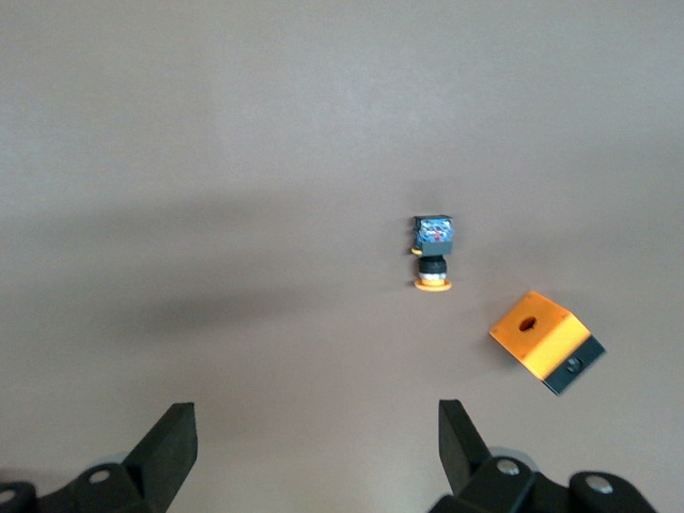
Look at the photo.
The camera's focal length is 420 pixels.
| the orange-and-black block at pixel (543,340) horizontal side vs hand | Right |
